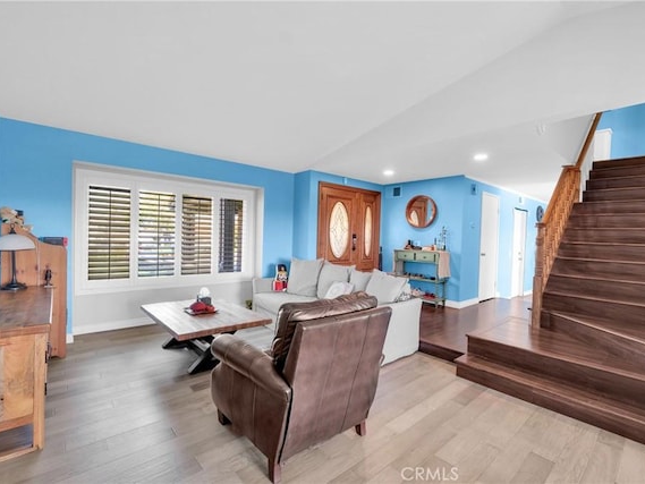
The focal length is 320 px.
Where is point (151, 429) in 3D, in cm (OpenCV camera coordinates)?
(-113, 124, 210)

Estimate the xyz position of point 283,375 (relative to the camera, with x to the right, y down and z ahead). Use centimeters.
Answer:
(-20, 69, 164)

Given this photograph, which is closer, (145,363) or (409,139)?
(145,363)

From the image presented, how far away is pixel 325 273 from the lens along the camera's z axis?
4.32 m

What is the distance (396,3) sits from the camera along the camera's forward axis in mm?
2415

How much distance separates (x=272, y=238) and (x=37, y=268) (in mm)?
3022

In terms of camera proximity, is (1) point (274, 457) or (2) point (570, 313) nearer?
(1) point (274, 457)

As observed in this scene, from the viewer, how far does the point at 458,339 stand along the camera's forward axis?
3715 millimetres

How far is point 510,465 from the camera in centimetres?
184

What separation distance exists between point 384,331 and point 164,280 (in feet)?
12.0

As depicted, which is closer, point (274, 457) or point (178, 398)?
point (274, 457)

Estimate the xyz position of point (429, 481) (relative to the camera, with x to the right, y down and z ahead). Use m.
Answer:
(0.58, 1.29, 1.71)

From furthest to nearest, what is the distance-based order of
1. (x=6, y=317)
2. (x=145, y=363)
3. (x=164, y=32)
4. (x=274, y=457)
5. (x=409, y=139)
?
(x=409, y=139)
(x=145, y=363)
(x=164, y=32)
(x=6, y=317)
(x=274, y=457)

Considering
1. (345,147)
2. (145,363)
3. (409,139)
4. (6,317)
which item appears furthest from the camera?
(345,147)

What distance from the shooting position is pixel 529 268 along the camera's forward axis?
7662 mm

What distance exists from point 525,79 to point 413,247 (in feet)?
11.2

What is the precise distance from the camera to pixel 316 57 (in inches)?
112

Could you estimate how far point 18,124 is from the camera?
10.9 ft

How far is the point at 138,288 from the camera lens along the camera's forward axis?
4.30 m

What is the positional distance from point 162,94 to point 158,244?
2131 mm

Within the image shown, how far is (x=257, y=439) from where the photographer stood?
175cm

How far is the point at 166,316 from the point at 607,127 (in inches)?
312

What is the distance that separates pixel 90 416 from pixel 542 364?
11.7ft
